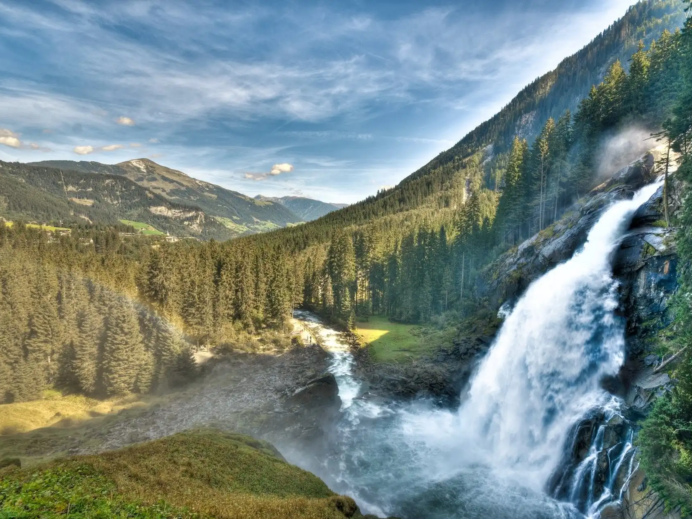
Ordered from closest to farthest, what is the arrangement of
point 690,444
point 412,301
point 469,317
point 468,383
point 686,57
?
point 690,444
point 686,57
point 468,383
point 469,317
point 412,301

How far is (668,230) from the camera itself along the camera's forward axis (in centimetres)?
2288

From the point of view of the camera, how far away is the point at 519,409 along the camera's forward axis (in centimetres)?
2529

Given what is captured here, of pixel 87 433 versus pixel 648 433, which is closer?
pixel 648 433

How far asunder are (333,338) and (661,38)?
66092 millimetres

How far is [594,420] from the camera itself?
19372 millimetres

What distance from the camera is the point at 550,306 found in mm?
28192

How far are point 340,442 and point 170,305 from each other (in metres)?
37.1

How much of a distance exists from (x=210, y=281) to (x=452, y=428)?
44.6 metres

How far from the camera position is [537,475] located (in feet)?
69.8

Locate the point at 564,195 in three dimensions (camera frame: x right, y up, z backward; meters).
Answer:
(35.35, 10.35, -50.16)

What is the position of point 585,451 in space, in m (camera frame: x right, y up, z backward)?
(14.64, -11.74, -18.86)

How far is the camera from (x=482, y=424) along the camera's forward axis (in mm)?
28142

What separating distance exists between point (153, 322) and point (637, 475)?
167 ft

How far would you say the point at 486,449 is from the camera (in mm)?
25969

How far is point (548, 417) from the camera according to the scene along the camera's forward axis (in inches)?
896

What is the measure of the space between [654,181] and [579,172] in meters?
15.2

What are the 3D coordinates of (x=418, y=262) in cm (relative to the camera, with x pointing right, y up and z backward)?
(1578, -66, -6806)

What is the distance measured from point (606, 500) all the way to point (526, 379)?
1015cm

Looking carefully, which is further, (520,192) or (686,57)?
(520,192)

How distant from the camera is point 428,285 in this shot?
63.6 meters

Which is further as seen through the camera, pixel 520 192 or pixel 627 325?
pixel 520 192

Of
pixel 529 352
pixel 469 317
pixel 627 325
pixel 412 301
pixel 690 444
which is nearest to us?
pixel 690 444
